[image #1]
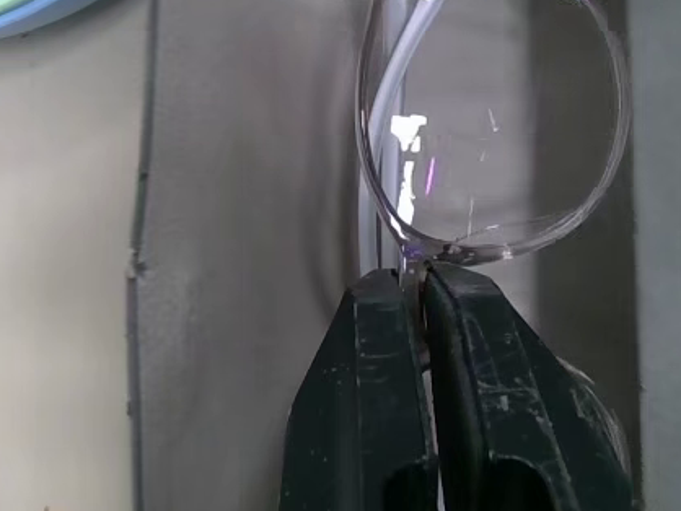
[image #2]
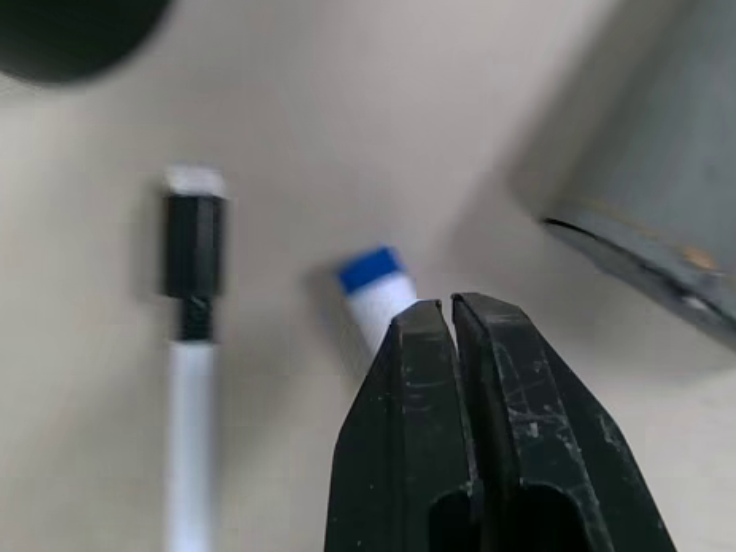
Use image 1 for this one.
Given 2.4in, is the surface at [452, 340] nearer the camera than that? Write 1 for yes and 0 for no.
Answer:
0
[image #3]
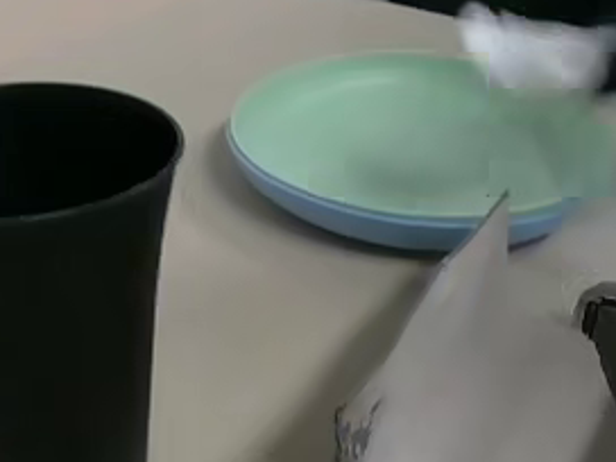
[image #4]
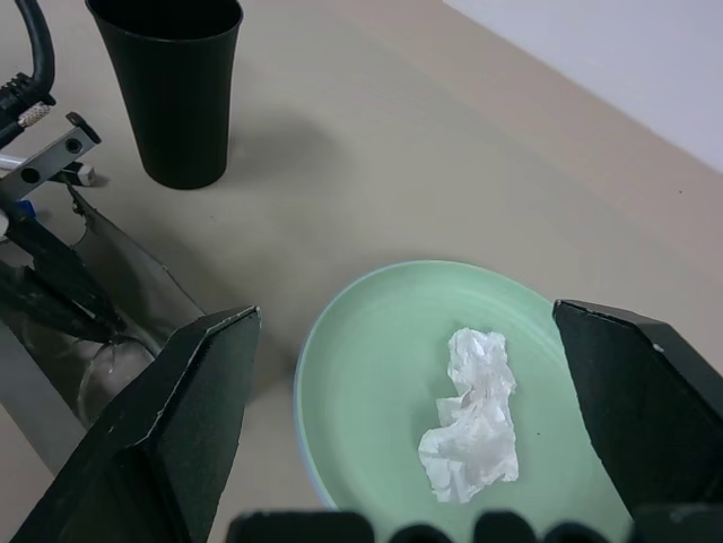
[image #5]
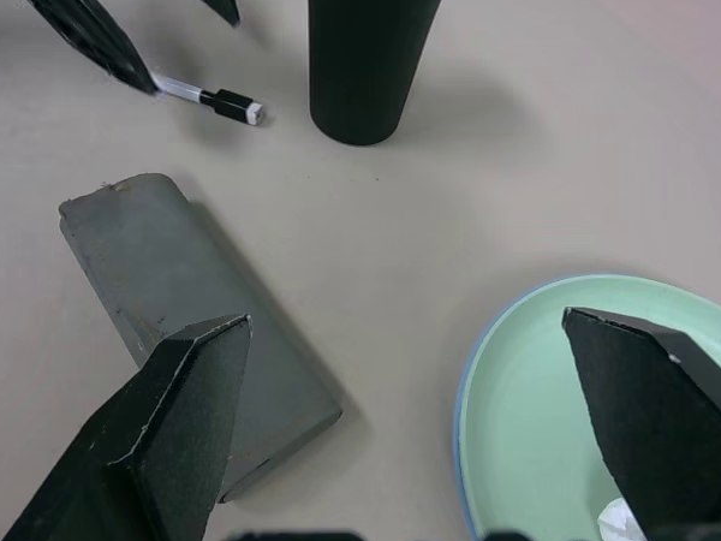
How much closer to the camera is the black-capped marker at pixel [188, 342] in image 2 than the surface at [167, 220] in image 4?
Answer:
5.3in
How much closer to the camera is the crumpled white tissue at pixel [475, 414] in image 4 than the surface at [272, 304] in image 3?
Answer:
4.7in
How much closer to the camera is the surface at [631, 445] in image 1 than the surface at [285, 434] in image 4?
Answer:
4.9in
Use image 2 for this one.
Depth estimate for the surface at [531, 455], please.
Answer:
~2.5in
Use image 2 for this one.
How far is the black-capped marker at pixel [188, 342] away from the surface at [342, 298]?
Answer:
~1.6in
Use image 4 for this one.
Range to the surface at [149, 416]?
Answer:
~2.4in
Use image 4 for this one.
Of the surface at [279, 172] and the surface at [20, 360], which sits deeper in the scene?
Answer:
the surface at [279, 172]
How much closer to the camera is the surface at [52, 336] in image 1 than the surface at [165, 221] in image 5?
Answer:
2.2in
